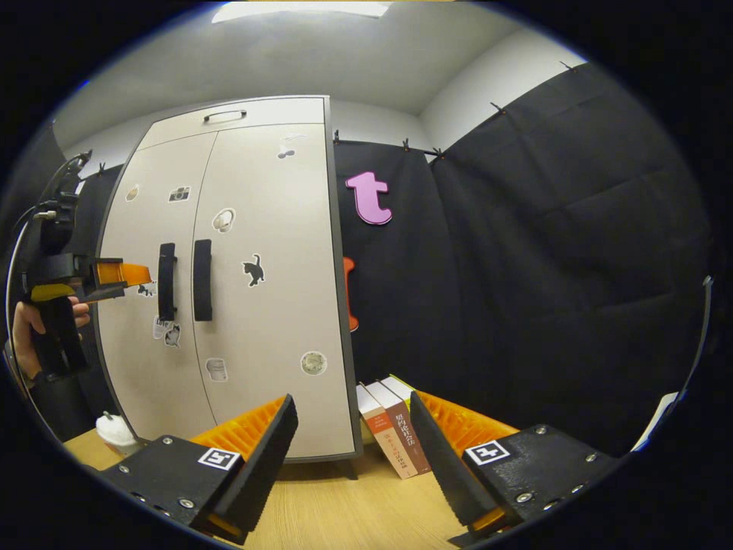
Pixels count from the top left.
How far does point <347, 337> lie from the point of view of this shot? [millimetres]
399 mm.

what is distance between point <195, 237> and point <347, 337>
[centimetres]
34.3 cm.

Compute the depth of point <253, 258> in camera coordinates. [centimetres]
38.1 cm.

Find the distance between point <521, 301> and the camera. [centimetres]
67.7 cm.

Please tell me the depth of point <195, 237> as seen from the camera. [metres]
0.357 m.

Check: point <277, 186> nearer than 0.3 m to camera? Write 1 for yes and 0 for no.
0

